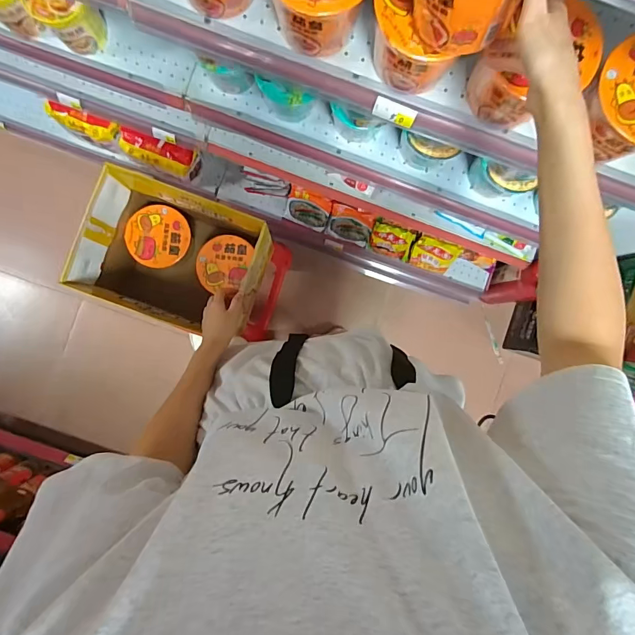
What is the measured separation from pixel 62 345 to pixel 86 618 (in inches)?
55.32

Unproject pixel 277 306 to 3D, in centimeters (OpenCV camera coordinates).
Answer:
(-13.6, -3.8, 139.3)

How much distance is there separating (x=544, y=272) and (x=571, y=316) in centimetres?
5.0

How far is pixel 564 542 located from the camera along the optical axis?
0.222m

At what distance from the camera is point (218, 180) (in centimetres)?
126.3

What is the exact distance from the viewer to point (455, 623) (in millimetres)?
197

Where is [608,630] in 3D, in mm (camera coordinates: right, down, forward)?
(132, 142, 185)

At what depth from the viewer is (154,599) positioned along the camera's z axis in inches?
9.17

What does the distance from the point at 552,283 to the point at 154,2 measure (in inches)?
24.80

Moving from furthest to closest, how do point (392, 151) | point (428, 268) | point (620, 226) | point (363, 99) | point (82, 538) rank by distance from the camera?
point (428, 268) > point (620, 226) > point (392, 151) > point (363, 99) > point (82, 538)

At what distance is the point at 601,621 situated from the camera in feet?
0.618

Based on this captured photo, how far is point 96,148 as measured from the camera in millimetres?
1225

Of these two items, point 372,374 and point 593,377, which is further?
point 372,374

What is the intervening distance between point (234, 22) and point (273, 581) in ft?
2.156

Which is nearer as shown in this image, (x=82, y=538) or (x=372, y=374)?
(x=82, y=538)

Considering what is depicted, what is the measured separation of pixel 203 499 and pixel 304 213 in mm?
1049

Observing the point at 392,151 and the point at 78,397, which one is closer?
the point at 392,151

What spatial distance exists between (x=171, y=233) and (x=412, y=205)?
59.1cm

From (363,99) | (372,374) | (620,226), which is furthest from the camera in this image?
(620,226)

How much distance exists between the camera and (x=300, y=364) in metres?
0.519

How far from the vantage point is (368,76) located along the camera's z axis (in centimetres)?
57.7

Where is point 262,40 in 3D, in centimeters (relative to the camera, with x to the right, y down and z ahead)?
(-7.8, -39.1, 57.8)

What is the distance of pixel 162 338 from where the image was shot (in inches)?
61.47
